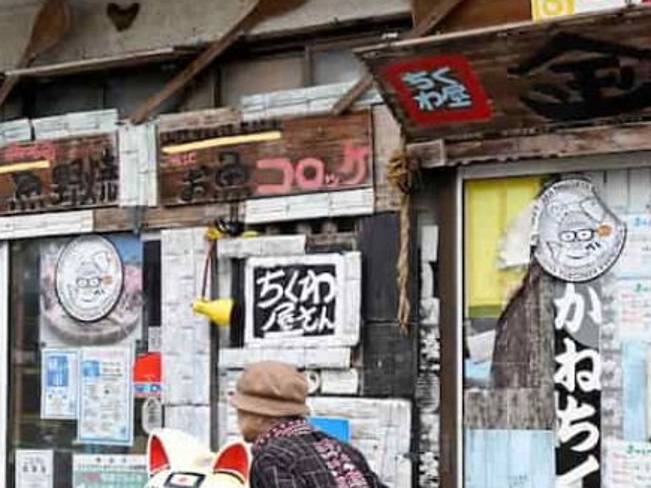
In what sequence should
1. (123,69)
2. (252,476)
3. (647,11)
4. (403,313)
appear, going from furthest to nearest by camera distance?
(123,69), (403,313), (647,11), (252,476)

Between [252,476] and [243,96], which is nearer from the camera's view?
[252,476]

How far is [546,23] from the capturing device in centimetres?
658

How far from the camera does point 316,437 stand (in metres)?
5.11

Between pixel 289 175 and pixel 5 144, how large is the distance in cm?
231

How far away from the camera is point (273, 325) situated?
787cm

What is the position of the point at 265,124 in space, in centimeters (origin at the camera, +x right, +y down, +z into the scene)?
(-35, -69, 796)

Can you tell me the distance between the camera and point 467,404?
7.34 m

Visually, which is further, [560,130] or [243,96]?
[243,96]

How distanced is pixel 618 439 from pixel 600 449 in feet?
0.37

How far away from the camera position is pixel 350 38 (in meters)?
7.90

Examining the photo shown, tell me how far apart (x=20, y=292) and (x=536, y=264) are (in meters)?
3.63

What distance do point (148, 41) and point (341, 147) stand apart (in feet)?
5.64

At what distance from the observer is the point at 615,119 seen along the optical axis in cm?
681

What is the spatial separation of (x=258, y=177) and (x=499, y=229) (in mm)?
1484

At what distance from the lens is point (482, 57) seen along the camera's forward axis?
685 centimetres

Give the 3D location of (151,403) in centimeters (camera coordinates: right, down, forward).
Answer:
(-106, 97, 839)

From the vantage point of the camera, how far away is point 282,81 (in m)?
8.22

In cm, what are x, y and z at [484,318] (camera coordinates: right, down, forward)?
(85, 40, 735)

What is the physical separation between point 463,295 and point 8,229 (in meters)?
3.28

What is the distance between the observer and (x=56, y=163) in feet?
29.0

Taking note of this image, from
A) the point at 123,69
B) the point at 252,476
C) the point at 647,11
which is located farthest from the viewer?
the point at 123,69

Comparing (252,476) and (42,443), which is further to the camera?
(42,443)
